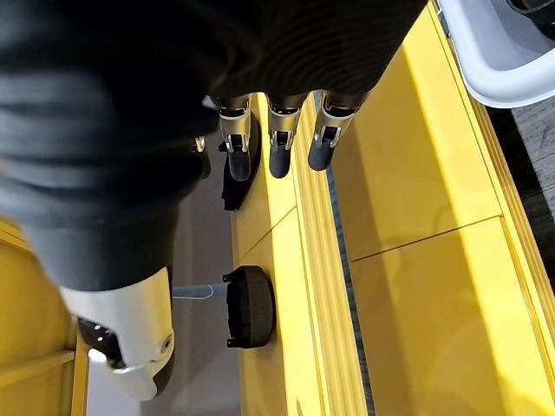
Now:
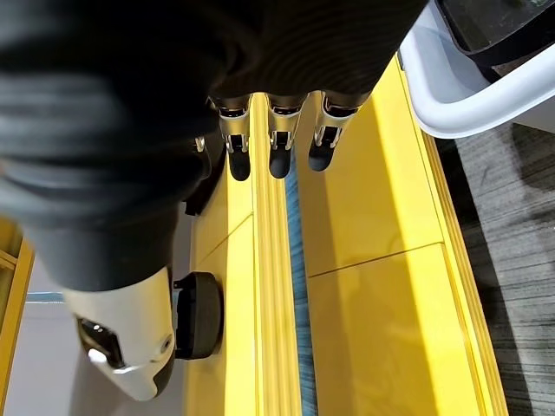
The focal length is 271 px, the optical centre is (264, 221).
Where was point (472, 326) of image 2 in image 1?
[539, 302]
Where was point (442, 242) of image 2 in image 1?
[501, 215]
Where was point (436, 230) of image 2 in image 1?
[493, 203]
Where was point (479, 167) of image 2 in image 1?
[537, 128]
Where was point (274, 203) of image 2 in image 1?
[317, 193]
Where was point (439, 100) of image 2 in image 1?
[492, 66]
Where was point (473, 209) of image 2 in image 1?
[532, 175]
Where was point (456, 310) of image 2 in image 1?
[520, 287]
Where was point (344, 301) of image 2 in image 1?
[393, 283]
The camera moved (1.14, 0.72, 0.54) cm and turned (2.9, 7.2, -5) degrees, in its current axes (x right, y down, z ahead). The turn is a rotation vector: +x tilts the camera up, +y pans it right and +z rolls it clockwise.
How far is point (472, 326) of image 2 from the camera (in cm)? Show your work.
In image 1: (539, 302)
Lens distortion: small
Corrected for the turn = (539, 302) rotated by (-2.9, -7.2, 5) degrees = (474, 328)
Parallax in x = 474 − 472 = 2 px, too small to triangulate
Estimated depth ≈ 41.7 cm
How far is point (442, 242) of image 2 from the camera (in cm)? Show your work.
In image 1: (501, 215)
Lens distortion: small
Corrected for the turn = (501, 215) rotated by (-2.9, -7.2, 5) degrees = (446, 246)
Parallax in x = 446 − 442 = 4 px, too small to triangulate
Estimated depth ≈ 46.4 cm
